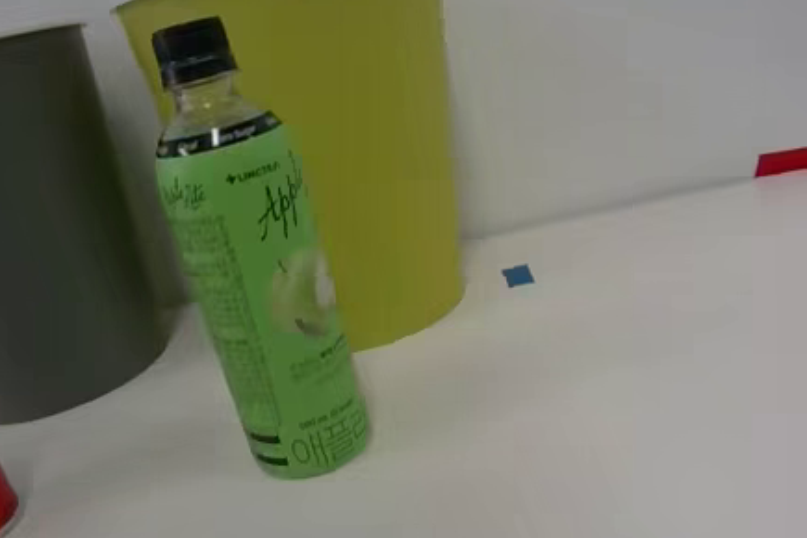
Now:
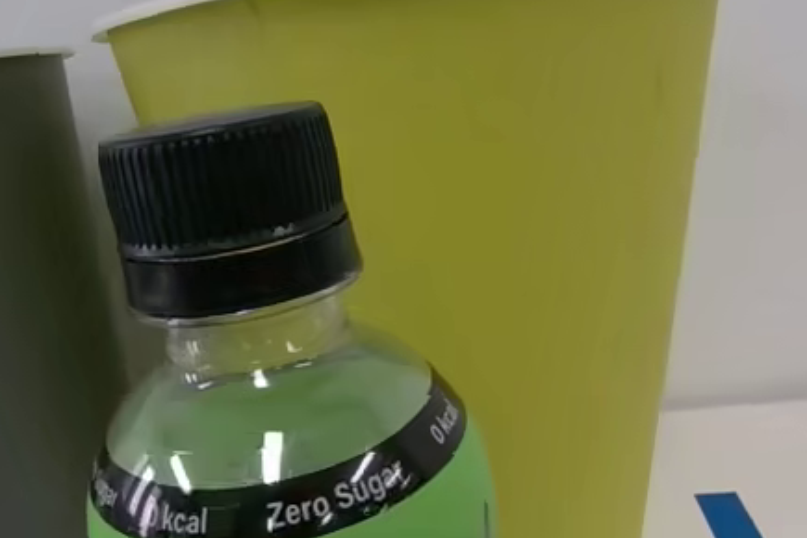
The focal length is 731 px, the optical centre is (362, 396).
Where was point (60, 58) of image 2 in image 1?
[79, 27]
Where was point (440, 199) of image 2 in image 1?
[292, 73]
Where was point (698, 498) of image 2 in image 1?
[503, 271]
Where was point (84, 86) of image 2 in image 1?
[87, 49]
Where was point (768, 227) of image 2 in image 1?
[540, 99]
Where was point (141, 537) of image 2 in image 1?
[176, 156]
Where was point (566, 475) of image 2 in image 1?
[390, 228]
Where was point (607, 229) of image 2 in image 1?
[383, 84]
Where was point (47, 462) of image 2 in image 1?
[99, 271]
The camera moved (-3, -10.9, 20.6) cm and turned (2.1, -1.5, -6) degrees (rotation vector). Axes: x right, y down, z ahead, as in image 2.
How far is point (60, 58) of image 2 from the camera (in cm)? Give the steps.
Same point in image 1: (79, 27)
Lens distortion: small
Without the rotation = (79, 27) rotated by (-2.1, 1.5, 6) degrees = (143, 37)
Parallax in x = 143 - 60 = 83 px
Pixels from centre = 143 - 362 = -219 px
Depth = (focal length * move right - pixels from centre * move ahead) / parallax = (731 * (-3) - (-219) * 20.6) / 83 = (-2193 - (-4511.4)) / 83 = 2318.4 / 83 = 27.9 cm
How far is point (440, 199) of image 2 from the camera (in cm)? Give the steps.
Same point in image 1: (292, 73)
Lens distortion: small
Without the rotation = (292, 73) rotated by (-2.1, 1.5, 6) degrees = (344, 101)
Parallax in y = 101 - 199 = -98 px
Pixels from centre = 101 - 396 = -295 px
Depth = (focal length * move down - pixels from centre * move ahead) / parallax = (731 * (-10.9) - (-295) * 20.6) / (-98) = (-7967.9 - (-6077)) / (-98) = -1890.9 / (-98) = 19.3 cm
